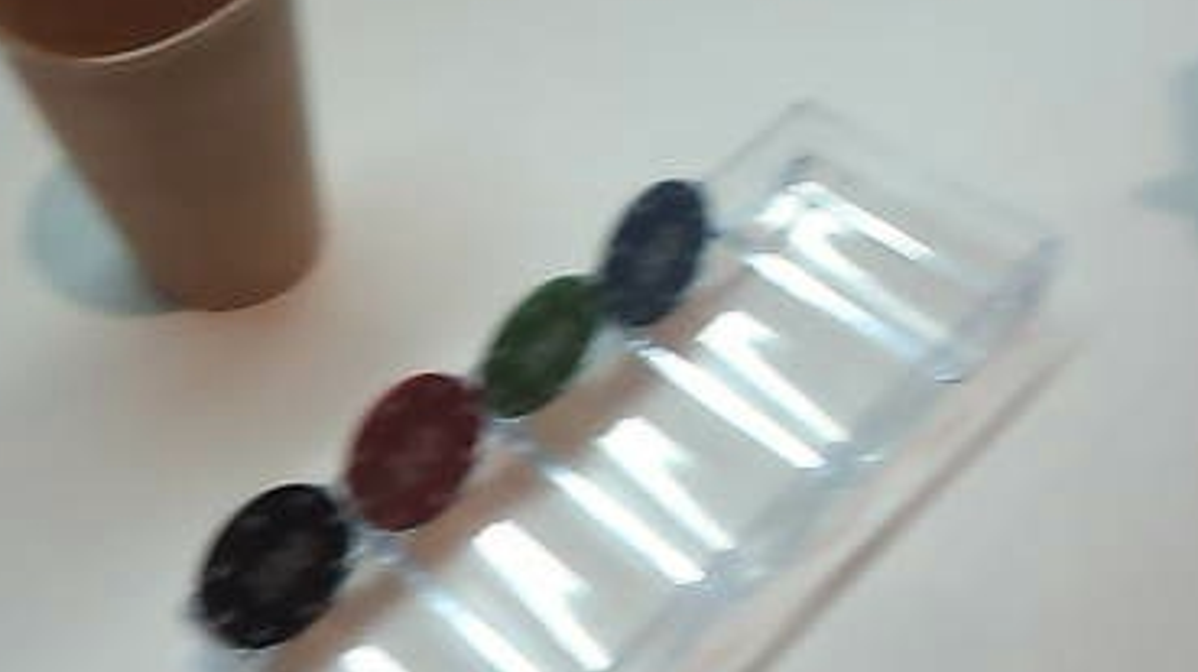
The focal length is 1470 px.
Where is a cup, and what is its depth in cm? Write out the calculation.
Pixel: (160, 73)
Endpoints: (29, 101), (303, 69)
Size in the image = sqrt((303 - 29)^2 + (101 - 69)^2) = 276 px
True size: about 6.1 cm
Depth = focal length * true size / size in the image = 1470 * 6.1 / 276 = 32.5 cm
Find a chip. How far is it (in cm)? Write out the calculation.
Pixel: (277, 563)
Endpoints: (207, 636), (338, 505)
Size in the image = sqrt((338 - 207)^2 + (636 - 505)^2) = 185 px
True size: about 3.7 cm
Depth = focal length * true size / size in the image = 1470 * 3.7 / 185 = 29.4 cm
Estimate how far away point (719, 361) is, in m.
0.355
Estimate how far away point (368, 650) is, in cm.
31.5
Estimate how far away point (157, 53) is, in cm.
30.6
